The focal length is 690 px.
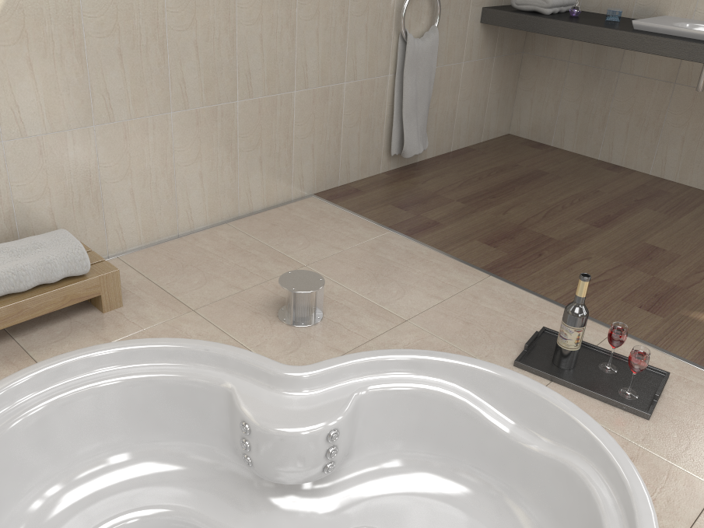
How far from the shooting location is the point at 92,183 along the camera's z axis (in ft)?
7.88

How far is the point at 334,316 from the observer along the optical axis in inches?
90.3

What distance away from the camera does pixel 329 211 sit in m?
3.08

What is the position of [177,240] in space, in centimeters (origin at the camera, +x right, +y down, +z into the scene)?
(-69, -9, 272)

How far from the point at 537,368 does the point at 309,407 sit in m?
0.69

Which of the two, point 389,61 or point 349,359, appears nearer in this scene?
point 349,359

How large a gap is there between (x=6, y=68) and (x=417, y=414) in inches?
64.0

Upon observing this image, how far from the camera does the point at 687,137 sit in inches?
142

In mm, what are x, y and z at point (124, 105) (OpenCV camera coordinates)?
(-788, -550, 2379)

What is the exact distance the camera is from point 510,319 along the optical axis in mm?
2348

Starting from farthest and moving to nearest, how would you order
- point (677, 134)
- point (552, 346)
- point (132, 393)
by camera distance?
point (677, 134) → point (552, 346) → point (132, 393)

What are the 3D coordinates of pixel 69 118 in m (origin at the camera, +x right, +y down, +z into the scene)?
(-0.93, -0.48, 2.26)

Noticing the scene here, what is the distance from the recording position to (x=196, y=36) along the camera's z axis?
2483 mm

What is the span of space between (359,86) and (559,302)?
4.58ft

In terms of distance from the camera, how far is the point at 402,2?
10.5ft

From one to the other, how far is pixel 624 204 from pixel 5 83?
2.73 meters

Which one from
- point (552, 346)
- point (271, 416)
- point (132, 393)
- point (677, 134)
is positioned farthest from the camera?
point (677, 134)

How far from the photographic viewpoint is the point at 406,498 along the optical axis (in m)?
2.13

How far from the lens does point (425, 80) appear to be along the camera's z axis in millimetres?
3426

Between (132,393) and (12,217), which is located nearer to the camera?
(132,393)

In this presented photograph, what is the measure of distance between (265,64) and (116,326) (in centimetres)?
123

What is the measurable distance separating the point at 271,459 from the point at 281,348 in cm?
34

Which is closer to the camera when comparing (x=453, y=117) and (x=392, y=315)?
(x=392, y=315)
